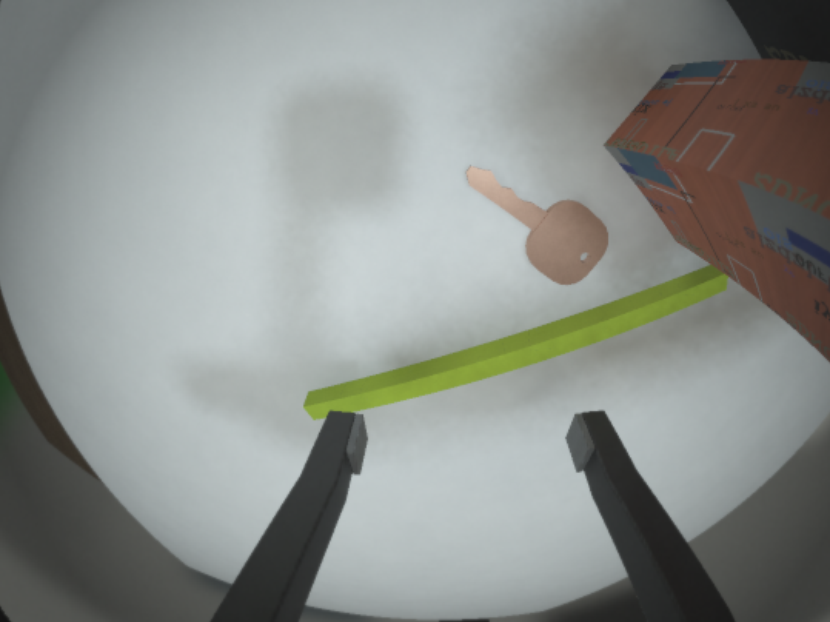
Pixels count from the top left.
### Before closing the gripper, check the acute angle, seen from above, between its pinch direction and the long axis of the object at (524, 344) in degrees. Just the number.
20

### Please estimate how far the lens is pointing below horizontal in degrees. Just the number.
59

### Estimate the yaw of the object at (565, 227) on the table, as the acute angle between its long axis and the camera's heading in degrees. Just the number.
61

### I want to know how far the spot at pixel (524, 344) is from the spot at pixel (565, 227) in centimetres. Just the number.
4.3

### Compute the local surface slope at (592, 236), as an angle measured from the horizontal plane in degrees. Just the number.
0

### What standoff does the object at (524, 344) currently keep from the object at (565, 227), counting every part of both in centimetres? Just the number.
1.5

